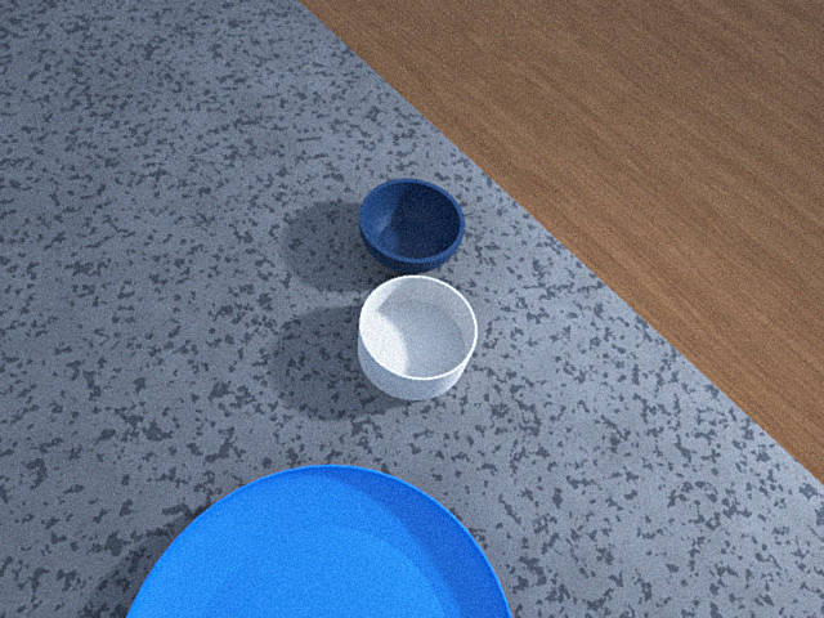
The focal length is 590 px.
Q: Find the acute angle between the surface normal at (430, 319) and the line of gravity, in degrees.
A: 0
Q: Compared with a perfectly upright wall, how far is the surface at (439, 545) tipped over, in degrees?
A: 68
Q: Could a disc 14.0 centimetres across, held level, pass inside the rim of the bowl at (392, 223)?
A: No.
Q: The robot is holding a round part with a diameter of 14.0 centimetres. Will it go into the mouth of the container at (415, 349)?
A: No.
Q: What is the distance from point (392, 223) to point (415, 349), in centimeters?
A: 13.4
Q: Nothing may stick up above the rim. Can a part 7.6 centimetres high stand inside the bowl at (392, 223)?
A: No.
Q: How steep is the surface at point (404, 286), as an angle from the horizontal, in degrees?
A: 90
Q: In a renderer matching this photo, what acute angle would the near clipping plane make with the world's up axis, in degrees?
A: 59
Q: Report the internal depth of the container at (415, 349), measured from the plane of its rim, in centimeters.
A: 3.6
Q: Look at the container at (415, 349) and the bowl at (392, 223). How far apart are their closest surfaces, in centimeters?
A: 1.4
